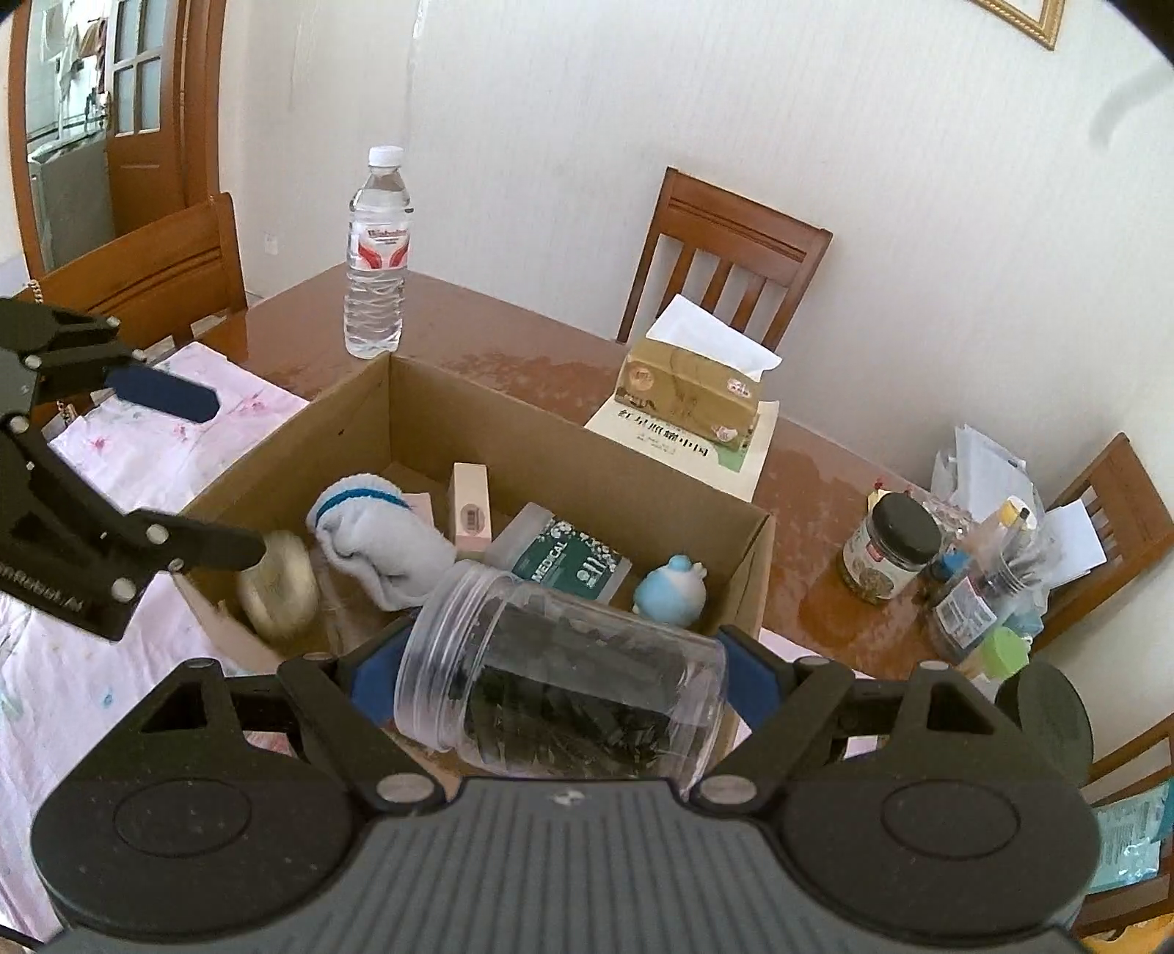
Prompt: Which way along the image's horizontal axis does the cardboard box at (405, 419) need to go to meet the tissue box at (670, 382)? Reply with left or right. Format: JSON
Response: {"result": "right"}

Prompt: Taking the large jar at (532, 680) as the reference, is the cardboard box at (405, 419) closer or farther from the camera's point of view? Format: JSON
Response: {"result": "farther"}

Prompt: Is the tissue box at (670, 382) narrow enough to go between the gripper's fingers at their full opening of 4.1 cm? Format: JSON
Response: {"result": false}

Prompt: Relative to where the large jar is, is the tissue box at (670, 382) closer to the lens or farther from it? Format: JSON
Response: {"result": "farther"}

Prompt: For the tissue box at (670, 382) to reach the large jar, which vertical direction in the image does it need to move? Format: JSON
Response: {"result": "down"}

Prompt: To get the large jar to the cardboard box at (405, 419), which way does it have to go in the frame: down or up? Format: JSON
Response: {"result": "up"}

